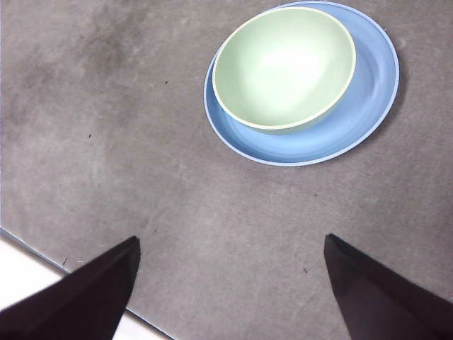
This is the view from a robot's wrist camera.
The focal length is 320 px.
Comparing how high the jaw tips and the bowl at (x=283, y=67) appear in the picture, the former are lower.
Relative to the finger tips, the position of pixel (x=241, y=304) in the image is lower.
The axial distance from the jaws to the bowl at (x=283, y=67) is 283 mm.
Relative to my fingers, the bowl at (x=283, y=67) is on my right.
